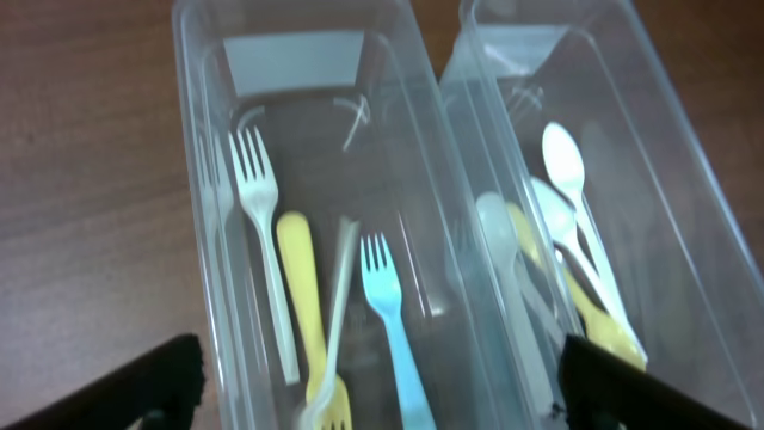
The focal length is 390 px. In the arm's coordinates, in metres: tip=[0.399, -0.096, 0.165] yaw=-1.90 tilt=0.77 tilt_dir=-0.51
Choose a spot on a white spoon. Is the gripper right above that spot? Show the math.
White spoon: at (499, 233)
Spot straight below the gripper: (333, 341)
Gap right in the picture ≈ 0.119 m
Gap up in the picture ≈ 0.079 m
Picture right, in the arm's axes = (cos(yaw), sin(yaw)) = (cos(-1.90), sin(-1.90)) = (-0.323, -0.946)
Picture up, in the arm's axes = (-sin(yaw), cos(yaw)) = (0.946, -0.323)
Move = gap right * picture right + gap up * picture up = 0.119 * (-0.323, -0.946) + 0.079 * (0.946, -0.323) = (0.036, -0.138) m
Goal = tip + move = (0.399, -0.096) + (0.036, -0.138) = (0.435, -0.234) m
Length of the move = sqrt(0.036^2 + (-0.138)^2) = 0.143 m
Lined up (within 0.02 m)? 0.143 >= 0.02, so no
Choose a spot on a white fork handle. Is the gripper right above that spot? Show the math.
White fork handle: at (277, 298)
Spot straight below the gripper: (333, 341)
Gap right in the picture ≈ -0.039 m
Gap up in the picture ≈ 0.028 m
Picture right, in the arm's axes = (cos(yaw), sin(yaw)) = (cos(-1.90), sin(-1.90)) = (-0.323, -0.946)
Picture up, in the arm's axes = (-sin(yaw), cos(yaw)) = (0.946, -0.323)
Move = gap right * picture right + gap up * picture up = -0.039 * (-0.323, -0.946) + 0.028 * (0.946, -0.323) = (0.039, 0.028) m
Goal = tip + move = (0.399, -0.096) + (0.039, 0.028) = (0.438, -0.068) m
Length of the move = sqrt(0.039^2 + 0.028^2) = 0.048 m
Lined up (within 0.02 m)? 0.048 >= 0.02, so no
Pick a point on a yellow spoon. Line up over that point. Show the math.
Yellow spoon: at (605, 333)
Spot straight below the gripper: (333, 341)
Gap right in the picture ≈ 0.200 m
Gap up in the picture ≈ 0.007 m
Picture right, in the arm's axes = (cos(yaw), sin(yaw)) = (cos(-1.90), sin(-1.90)) = (-0.323, -0.946)
Picture up, in the arm's axes = (-sin(yaw), cos(yaw)) = (0.946, -0.323)
Move = gap right * picture right + gap up * picture up = 0.200 * (-0.323, -0.946) + 0.007 * (0.946, -0.323) = (-0.058, -0.191) m
Goal = tip + move = (0.399, -0.096) + (-0.058, -0.191) = (0.341, -0.287) m
Length of the move = sqrt((-0.058)^2 + (-0.191)^2) = 0.200 m
Already lined up (within 0.02 m)? 0.200 >= 0.02, so no
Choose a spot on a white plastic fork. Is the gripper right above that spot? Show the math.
White plastic fork: at (256, 179)
Spot straight below the gripper: (333, 341)
Gap right in the picture ≈ -0.061 m
Gap up in the picture ≈ 0.108 m
Picture right, in the arm's axes = (cos(yaw), sin(yaw)) = (cos(-1.90), sin(-1.90)) = (-0.323, -0.946)
Picture up, in the arm's axes = (-sin(yaw), cos(yaw)) = (0.946, -0.323)
Move = gap right * picture right + gap up * picture up = -0.061 * (-0.323, -0.946) + 0.108 * (0.946, -0.323) = (0.122, 0.023) m
Goal = tip + move = (0.399, -0.096) + (0.122, 0.023) = (0.521, -0.073) m
Length of the move = sqrt(0.122^2 + 0.023^2) = 0.124 m
Lined up (within 0.02 m)? 0.124 >= 0.02, so no
